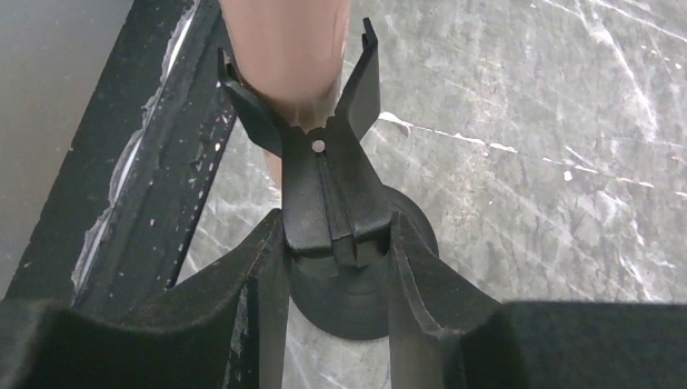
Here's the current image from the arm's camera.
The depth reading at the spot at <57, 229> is 36.9 cm.
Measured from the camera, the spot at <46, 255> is 36.5 cm away.
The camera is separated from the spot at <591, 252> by 33.7 cm.
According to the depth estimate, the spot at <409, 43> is 38.1 cm from the camera.
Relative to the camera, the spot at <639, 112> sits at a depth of 35.4 cm.
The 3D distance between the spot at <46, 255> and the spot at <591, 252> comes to 39.7 cm.
